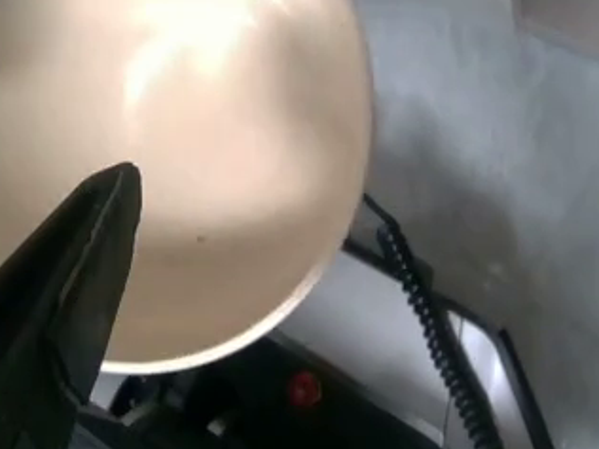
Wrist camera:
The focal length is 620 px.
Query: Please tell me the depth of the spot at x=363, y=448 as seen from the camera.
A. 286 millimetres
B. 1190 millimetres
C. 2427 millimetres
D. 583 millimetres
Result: D. 583 millimetres
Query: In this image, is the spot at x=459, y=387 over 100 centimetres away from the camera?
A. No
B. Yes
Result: A. No
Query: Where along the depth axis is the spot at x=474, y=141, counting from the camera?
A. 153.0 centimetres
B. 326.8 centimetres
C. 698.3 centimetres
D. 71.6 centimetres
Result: D. 71.6 centimetres
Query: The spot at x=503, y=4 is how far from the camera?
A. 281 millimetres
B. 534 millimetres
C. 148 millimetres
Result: B. 534 millimetres
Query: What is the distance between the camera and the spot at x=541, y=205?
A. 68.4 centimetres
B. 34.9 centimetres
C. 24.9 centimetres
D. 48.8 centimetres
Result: A. 68.4 centimetres
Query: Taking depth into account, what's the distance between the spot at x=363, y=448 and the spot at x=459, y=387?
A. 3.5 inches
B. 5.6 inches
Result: B. 5.6 inches
